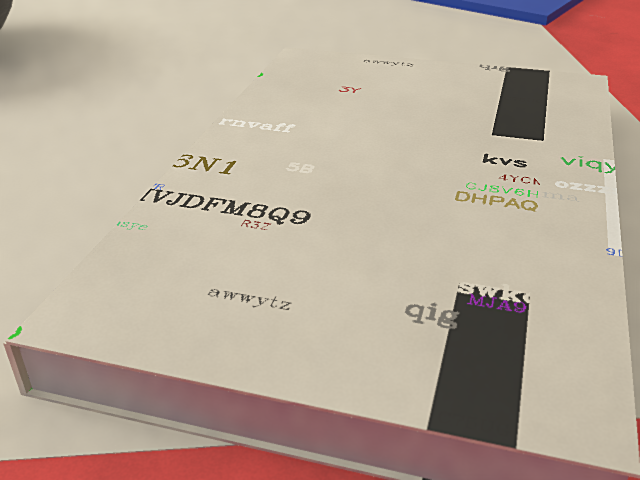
Of the book located at (369, 279) and the spot at (293, 399), the camera is closer to the spot at (293, 399).
The range from the camera to the spot at (283, 451) is 7.0 inches.
Of the spot at (450, 171) and the spot at (66, 369), the shallower in depth is the spot at (66, 369).
The camera is separated from the spot at (208, 275) by 8.1 inches.
The estimated depth of the spot at (462, 306) from the camera is 7.6 inches.
The range from the camera to the spot at (435, 224) is 8.9 inches.
A string stretched from the spot at (283, 451) to the book located at (369, 279) would measure 2.1 inches.
